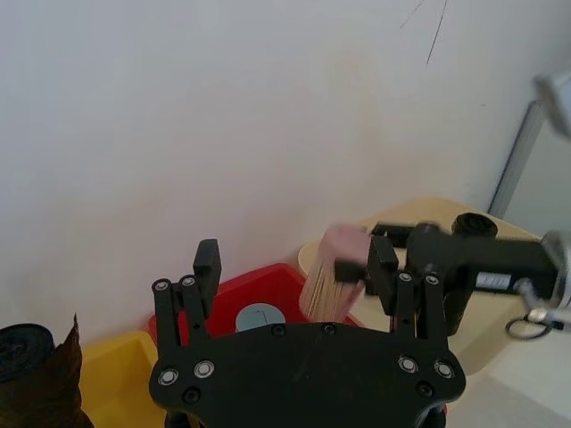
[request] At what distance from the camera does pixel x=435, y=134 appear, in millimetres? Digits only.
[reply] 584
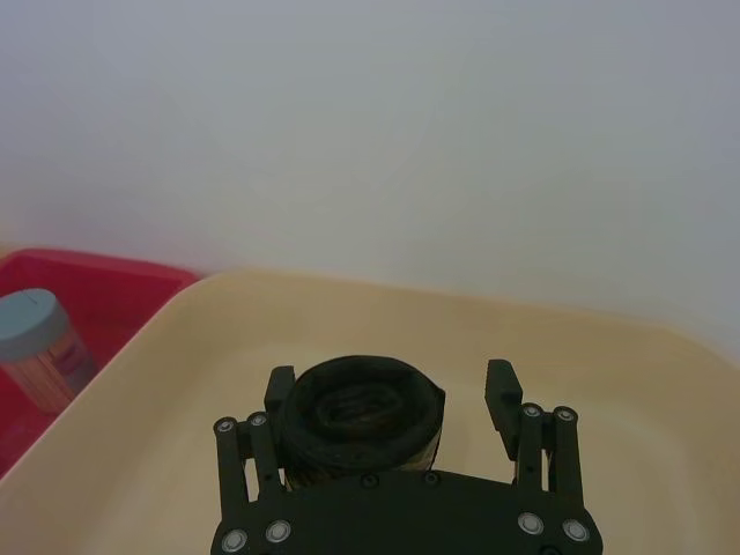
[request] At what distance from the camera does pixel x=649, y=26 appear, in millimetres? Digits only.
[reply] 180
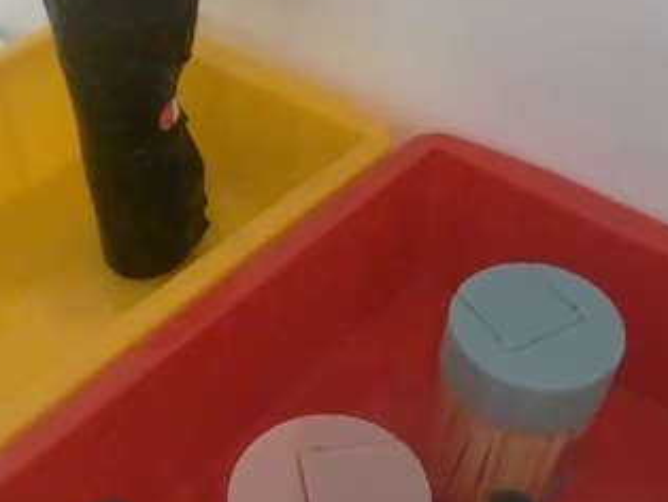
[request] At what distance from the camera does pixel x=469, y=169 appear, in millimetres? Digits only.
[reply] 323
